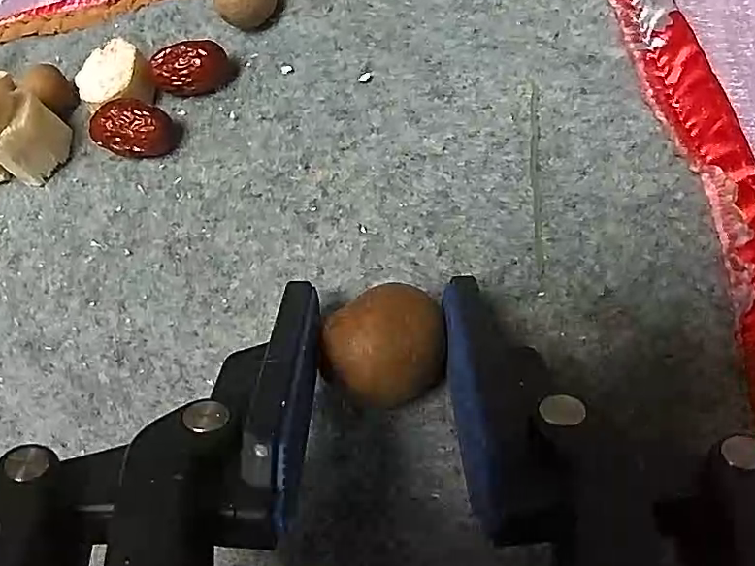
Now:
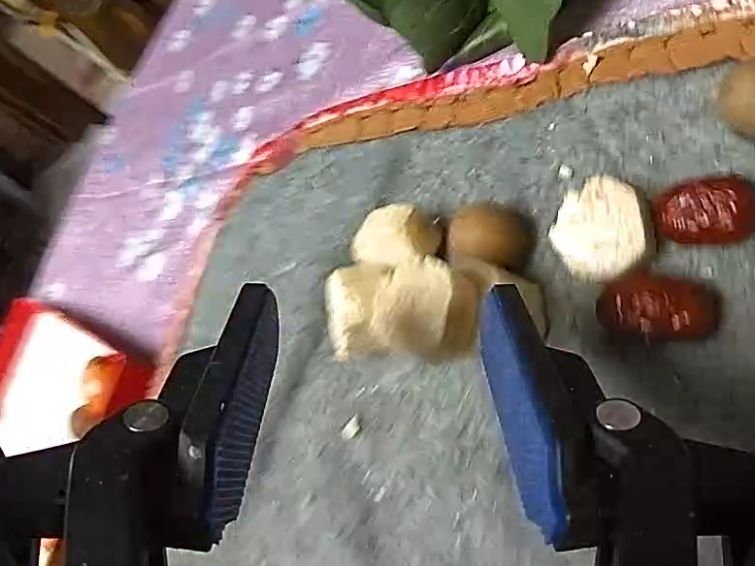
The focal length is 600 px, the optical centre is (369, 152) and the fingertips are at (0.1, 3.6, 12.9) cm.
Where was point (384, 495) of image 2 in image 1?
out of view
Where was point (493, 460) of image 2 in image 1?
[10, 254]
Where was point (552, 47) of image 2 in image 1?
out of view
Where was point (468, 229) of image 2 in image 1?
[30, 79]
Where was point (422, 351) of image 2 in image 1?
out of view
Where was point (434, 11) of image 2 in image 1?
out of view
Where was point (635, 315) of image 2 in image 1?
[109, 124]
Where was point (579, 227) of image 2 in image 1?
[93, 70]
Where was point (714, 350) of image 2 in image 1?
[171, 164]
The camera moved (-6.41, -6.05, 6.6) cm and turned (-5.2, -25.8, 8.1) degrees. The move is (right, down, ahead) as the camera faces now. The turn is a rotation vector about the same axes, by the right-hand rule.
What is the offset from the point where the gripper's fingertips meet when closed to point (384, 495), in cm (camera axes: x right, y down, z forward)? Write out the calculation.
Same point in image 1: out of view, so can't triangulate
Estimated depth: about 16.7 cm
Right of the camera: about 0.5 cm
Down from the camera: about 10.8 cm
Offset = (right, down, depth) - fingertips = (0.5, 10.8, 16.7) - (0.1, 3.6, 12.9) = (0.4, 7.2, 3.8) cm
If I closed now, would that point be between the fingertips? no
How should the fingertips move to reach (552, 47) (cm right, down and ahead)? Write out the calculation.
Same point in image 1: out of view, so can't triangulate
Estimated depth: about 20.4 cm
Right of the camera: about 6.5 cm
Down from the camera: about -3.8 cm
Offset = (right, down, depth) - fingertips = (6.5, -3.8, 20.4) - (0.1, 3.6, 12.9) = (6.4, -7.4, 7.5) cm
If I closed now, would that point be between the fingertips? no
